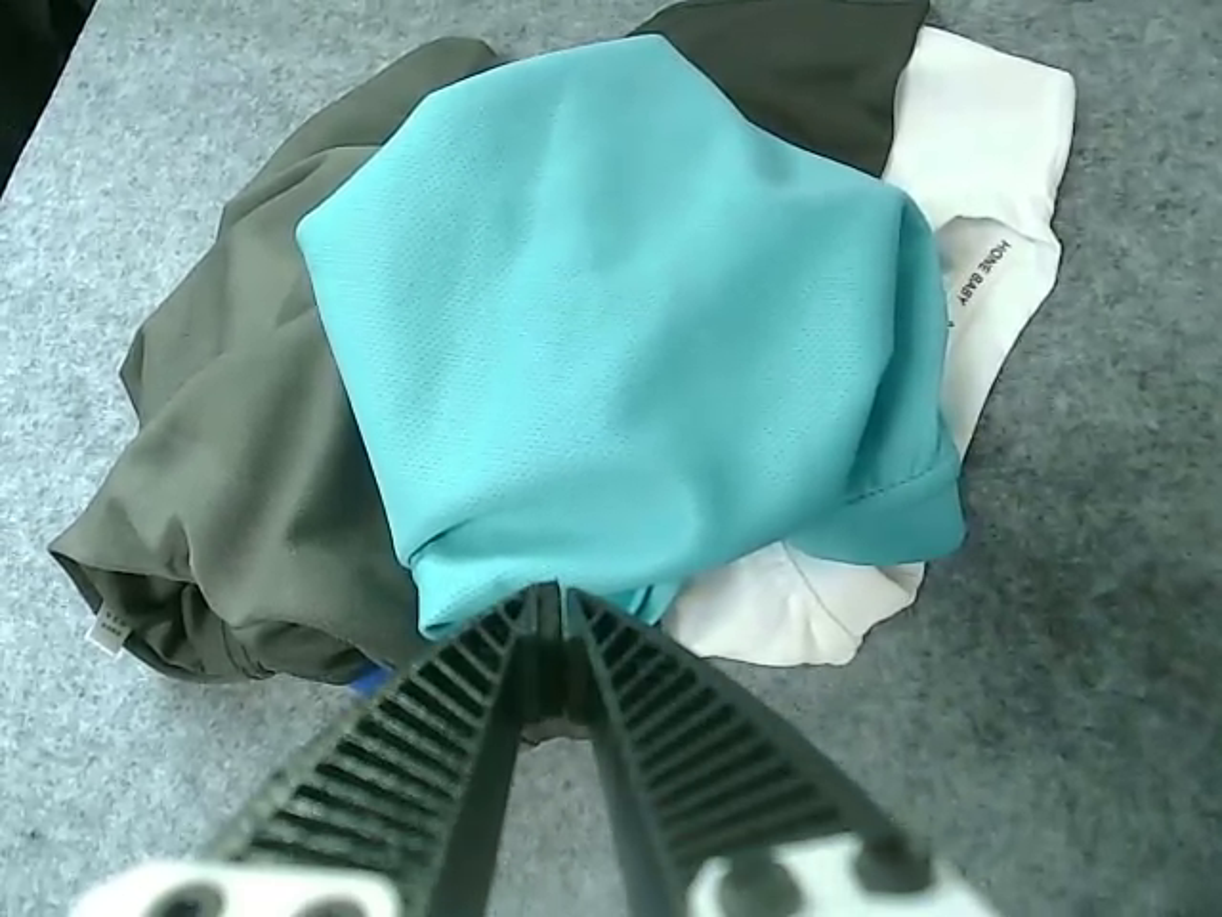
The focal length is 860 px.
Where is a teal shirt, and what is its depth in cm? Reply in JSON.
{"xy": [634, 329], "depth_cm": 19.8}
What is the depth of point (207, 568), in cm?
23.9
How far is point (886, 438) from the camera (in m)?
0.226
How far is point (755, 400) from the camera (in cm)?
19.6
